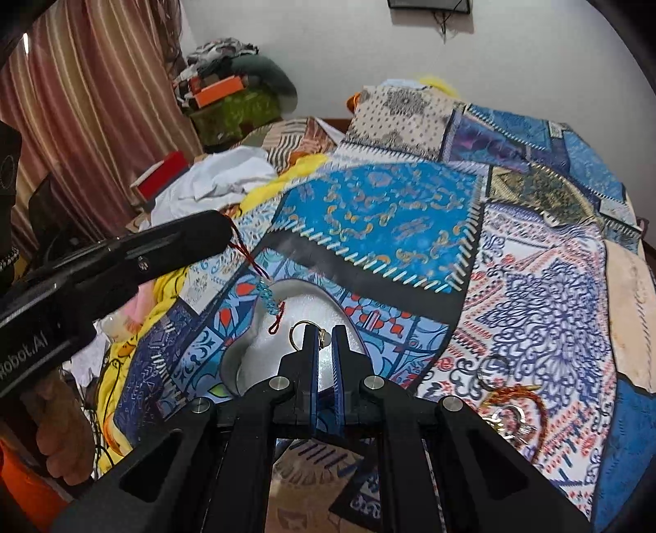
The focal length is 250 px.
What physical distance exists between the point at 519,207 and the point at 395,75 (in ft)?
4.209

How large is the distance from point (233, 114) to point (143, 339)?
139.2cm

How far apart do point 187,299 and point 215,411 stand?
28.1cm

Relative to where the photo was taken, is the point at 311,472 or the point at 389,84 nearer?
the point at 311,472

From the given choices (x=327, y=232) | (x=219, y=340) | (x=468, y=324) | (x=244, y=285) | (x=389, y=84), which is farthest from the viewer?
(x=389, y=84)

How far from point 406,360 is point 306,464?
0.330 ft

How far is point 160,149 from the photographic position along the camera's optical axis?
131.0 centimetres

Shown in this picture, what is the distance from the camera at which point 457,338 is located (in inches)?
6.20

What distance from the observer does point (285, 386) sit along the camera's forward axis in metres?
0.077

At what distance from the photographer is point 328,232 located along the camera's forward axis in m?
0.256

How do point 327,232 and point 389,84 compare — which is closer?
point 327,232

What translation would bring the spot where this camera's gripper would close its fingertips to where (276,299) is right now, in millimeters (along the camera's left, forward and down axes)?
(36, 70, -14)

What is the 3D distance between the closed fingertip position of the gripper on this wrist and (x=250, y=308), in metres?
0.114

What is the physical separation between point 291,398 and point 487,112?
766mm

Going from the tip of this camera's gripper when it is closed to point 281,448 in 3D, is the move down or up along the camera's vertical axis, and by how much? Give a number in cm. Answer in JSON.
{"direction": "down", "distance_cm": 8.2}

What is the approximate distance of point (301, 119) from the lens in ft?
3.002

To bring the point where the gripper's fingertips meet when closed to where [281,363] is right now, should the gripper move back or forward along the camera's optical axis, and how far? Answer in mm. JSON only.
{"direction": "back", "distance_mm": 35}

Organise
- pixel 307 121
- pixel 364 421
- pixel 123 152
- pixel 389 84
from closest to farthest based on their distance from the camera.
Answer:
pixel 364 421, pixel 389 84, pixel 307 121, pixel 123 152

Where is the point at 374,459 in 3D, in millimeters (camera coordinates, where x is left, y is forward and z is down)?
(-28, 101, 97)

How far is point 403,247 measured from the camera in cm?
23.7

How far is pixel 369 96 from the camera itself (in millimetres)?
497

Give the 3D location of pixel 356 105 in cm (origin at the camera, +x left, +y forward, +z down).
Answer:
(-9.3, 53.3, -41.7)

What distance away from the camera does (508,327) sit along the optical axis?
130 millimetres

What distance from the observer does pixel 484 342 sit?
13.2cm

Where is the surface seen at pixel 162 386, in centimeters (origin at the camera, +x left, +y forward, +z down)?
(15.3, 19.3, 11.1)

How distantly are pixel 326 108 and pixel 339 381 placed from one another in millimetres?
1713

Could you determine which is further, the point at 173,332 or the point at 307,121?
the point at 307,121
